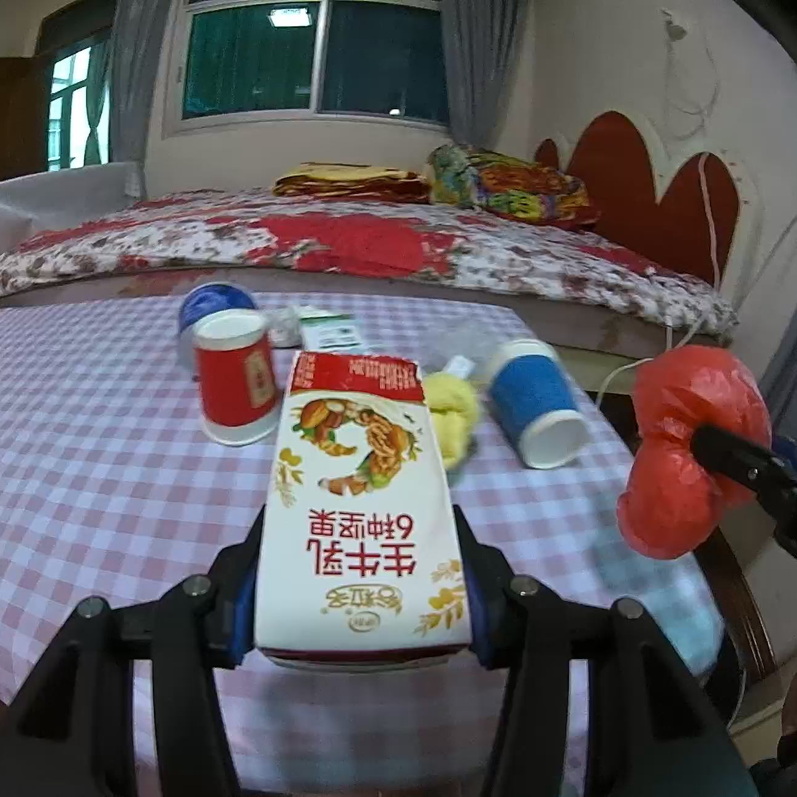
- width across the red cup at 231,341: 5.3 cm.
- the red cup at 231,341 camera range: 23.0 cm.
